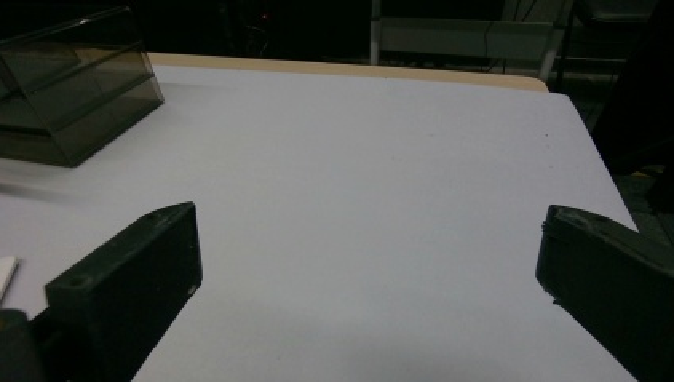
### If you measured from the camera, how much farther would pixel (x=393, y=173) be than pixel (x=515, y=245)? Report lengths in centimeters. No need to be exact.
6

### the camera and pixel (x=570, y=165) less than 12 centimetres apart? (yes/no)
No.

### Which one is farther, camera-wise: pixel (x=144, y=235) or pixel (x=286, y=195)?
pixel (x=286, y=195)

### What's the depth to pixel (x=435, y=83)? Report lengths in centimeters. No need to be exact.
40

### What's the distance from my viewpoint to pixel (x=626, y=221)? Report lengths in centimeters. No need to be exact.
23

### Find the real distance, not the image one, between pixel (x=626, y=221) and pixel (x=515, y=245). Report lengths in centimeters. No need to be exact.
8

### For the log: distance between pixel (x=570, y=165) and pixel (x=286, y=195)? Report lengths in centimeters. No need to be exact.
23

